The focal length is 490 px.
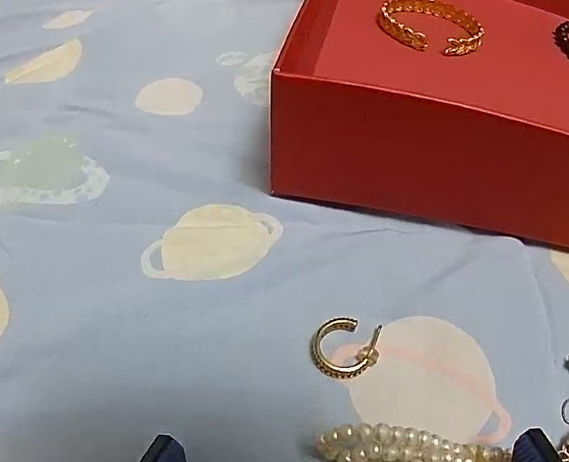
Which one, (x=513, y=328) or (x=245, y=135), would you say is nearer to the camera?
(x=513, y=328)

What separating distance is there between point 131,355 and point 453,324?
9.6 cm

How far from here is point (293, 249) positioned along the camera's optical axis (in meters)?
0.159

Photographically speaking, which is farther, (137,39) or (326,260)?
(137,39)

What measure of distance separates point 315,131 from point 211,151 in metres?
0.058

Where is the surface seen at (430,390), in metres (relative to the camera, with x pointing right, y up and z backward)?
(0.040, -0.044, -0.128)

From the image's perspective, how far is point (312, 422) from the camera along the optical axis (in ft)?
0.402

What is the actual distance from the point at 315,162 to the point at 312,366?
63 millimetres

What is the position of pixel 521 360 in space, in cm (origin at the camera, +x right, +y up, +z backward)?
(7.1, -3.8, -13.3)

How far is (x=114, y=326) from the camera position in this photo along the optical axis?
0.459ft

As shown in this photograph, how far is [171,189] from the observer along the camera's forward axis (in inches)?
6.89

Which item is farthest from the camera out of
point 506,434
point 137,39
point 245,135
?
point 137,39

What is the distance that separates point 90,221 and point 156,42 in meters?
0.123

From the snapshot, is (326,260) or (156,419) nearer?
(156,419)

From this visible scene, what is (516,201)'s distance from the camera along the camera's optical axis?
0.148 meters

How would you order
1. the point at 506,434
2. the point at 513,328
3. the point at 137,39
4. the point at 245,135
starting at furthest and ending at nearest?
the point at 137,39 → the point at 245,135 → the point at 513,328 → the point at 506,434

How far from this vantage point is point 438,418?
0.122 metres

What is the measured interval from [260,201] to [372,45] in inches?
4.75

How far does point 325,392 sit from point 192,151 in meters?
0.106

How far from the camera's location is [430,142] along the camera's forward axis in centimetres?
13.8

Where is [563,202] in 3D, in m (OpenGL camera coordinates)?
(0.089, 0.012, -0.143)

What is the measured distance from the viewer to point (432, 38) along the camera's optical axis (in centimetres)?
25.2

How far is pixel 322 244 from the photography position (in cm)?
16.0
